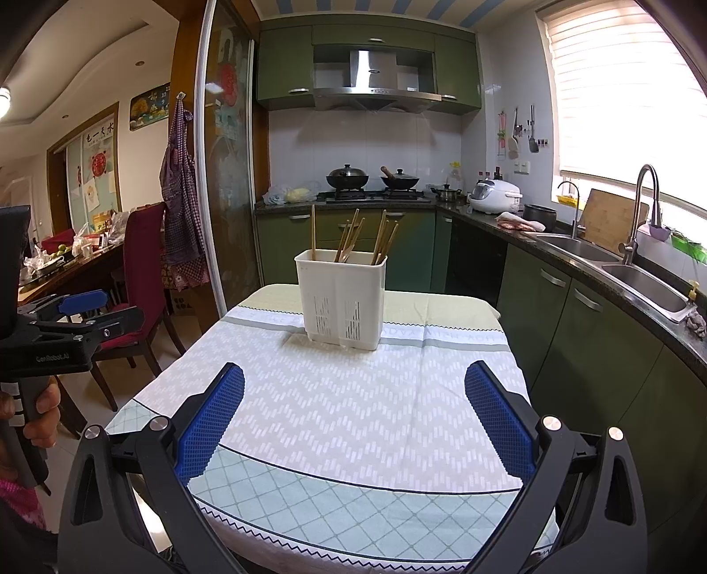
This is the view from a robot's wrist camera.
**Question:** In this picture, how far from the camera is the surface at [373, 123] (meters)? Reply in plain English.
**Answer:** Approximately 2.0 m.

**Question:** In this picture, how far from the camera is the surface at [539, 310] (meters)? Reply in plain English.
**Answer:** Approximately 0.8 m.

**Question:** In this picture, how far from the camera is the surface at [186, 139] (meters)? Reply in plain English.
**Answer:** Approximately 1.0 m.

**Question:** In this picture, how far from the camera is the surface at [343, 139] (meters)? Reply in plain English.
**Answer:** Approximately 2.1 m.

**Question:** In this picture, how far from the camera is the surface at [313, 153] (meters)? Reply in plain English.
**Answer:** Approximately 2.1 m.

